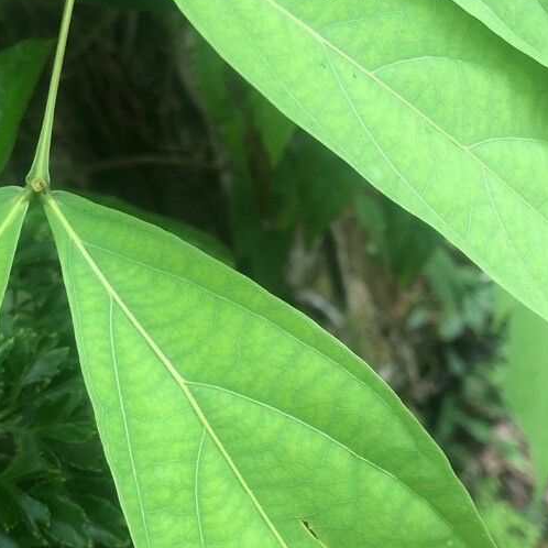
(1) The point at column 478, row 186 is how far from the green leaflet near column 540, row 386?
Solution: 197 millimeters
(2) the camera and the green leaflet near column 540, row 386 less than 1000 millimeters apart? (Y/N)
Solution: Y
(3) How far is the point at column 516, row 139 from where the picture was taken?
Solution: 248 millimeters
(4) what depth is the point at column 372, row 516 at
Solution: 237 millimeters
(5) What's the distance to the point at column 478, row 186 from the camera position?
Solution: 245 millimeters
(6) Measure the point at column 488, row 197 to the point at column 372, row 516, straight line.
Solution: 69 millimeters
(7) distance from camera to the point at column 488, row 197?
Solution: 244 millimeters
